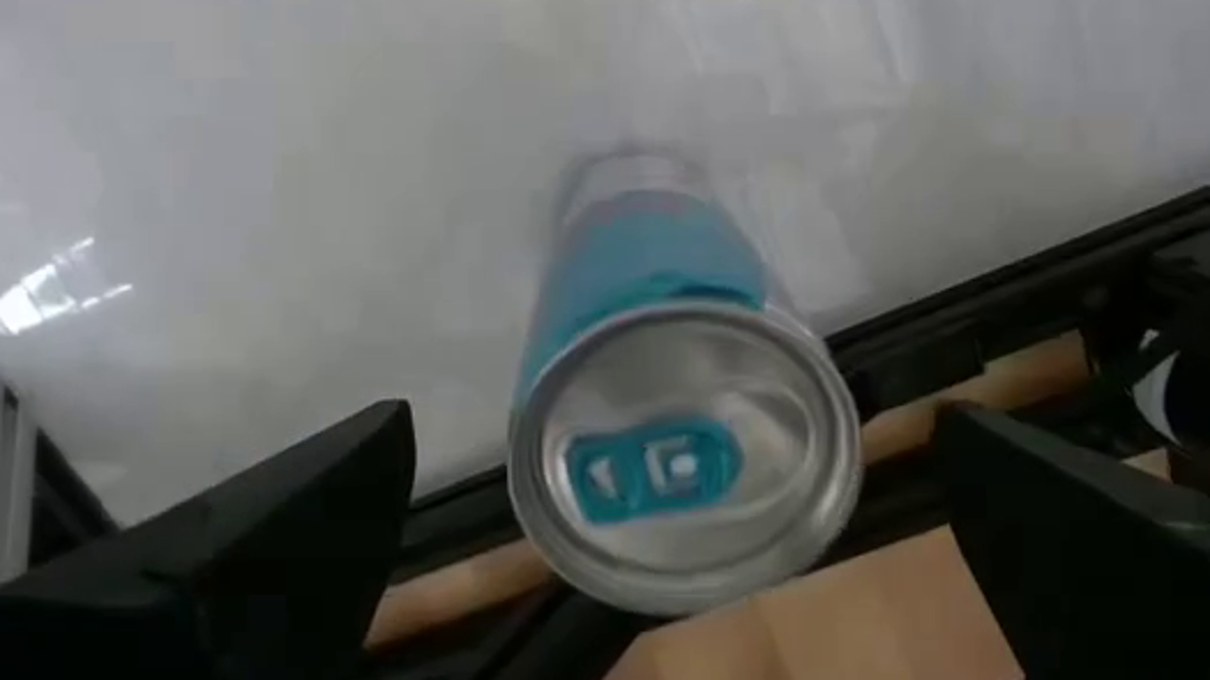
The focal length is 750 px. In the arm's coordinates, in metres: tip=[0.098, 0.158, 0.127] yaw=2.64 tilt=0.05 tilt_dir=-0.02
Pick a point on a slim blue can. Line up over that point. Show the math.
Slim blue can: pixel (676, 448)
Where the gripper would land: (683, 437)
Offset right in the image ~ -0.002 m
Offset up in the image ~ -0.001 m
Image right, in the arm's axes = (cos(yaw), sin(yaw)) = (cos(2.64), sin(2.64)) = (-0.877, 0.481)
Image up, in the arm's axes = (-sin(yaw), cos(yaw)) = (-0.481, -0.877)
Move = offset right * image right + offset up * image up = -0.002 * (-0.877, 0.481) + (-0.001) * (-0.481, -0.877) = (0.002, 0.000) m
New position = tip + move = (0.098, 0.158) + (0.002, 0.000) = (0.100, 0.158) m
Distance to move = sqrt(0.002**2 + 0.000**2) = 0.002 m
Lined up to begin with (within 0.02 m)? 0.002 < 0.02, so yes
